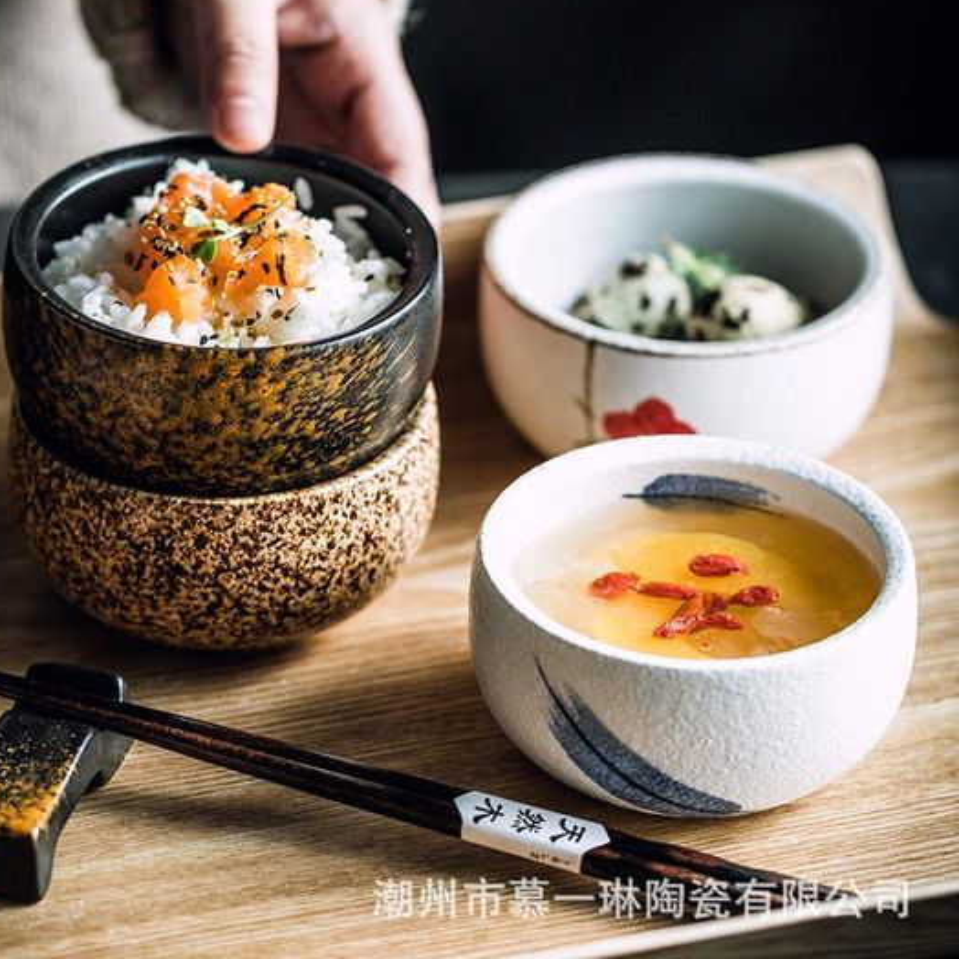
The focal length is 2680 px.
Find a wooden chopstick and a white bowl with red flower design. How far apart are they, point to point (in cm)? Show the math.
Wooden chopstick: at (377, 789), depth ≈ 66.3 cm
White bowl with red flower design: at (681, 374), depth ≈ 77.2 cm
Gap in the image plane ≈ 13.5 cm
Depth gap = 77.2 - 66.3 = 10.9 cm
Straight-line distance = √(gap in the image plane² + depth gap²) = √(13.5² + 10.9²) = 17.4 cm
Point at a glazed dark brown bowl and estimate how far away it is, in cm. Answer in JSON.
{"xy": [216, 385], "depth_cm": 66.4}
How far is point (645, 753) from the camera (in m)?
0.642
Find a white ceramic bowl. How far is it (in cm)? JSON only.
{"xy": [672, 696], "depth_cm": 63.3}
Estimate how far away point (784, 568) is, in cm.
68.1
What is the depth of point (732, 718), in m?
0.634
